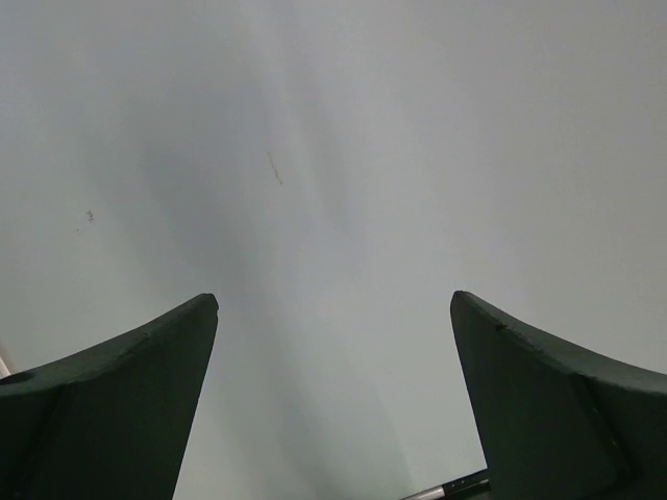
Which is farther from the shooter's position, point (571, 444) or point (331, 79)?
point (331, 79)

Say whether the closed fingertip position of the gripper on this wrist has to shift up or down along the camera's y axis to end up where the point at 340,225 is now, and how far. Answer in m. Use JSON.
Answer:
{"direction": "up", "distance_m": 0.039}

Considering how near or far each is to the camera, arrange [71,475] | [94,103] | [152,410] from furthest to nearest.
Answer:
[94,103] > [152,410] > [71,475]

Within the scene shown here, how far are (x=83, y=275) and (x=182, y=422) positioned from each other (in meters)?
0.239

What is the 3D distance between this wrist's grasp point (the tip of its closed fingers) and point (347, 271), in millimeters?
170

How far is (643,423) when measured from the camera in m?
0.056

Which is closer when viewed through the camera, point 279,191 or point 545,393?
point 545,393

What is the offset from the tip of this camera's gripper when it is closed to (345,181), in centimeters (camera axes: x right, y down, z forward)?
(0.8, -7.1, 15.5)

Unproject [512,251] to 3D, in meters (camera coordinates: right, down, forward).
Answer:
(0.141, -0.001, 0.326)

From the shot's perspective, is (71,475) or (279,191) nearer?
(71,475)

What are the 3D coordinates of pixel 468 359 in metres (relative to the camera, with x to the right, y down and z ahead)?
(0.042, 0.034, 0.130)

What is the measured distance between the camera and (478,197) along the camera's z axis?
315 millimetres

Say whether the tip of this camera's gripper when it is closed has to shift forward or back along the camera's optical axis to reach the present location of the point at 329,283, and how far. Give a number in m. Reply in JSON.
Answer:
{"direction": "forward", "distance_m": 0.171}

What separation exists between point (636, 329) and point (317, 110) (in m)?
0.330

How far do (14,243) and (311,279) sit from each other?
21.9cm

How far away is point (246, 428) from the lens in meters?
0.342

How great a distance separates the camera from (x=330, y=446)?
13.86 inches

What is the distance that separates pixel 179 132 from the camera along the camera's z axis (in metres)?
0.288

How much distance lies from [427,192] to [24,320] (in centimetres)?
32.3

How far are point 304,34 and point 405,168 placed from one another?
4.62 inches

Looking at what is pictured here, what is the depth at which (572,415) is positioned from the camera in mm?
73

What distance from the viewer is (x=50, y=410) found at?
63 millimetres

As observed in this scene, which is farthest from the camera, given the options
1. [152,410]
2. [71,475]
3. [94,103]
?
[94,103]

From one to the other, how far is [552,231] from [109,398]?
332mm

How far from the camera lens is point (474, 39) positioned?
290 millimetres

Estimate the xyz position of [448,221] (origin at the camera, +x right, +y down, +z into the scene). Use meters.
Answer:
(0.087, -0.025, 0.317)

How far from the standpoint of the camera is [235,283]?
31.4 centimetres
